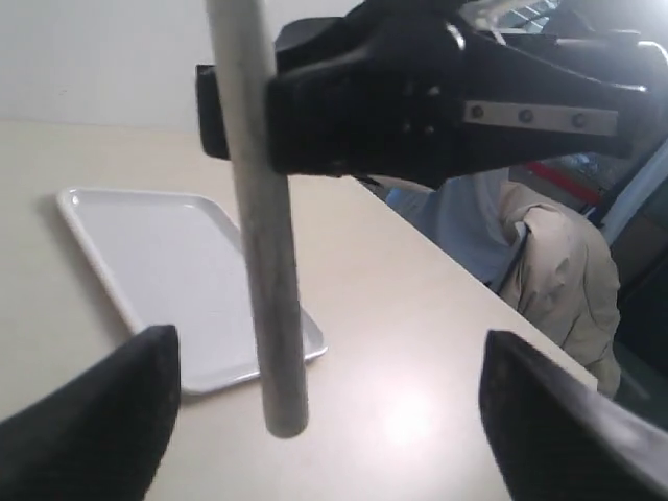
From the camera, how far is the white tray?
532 mm.
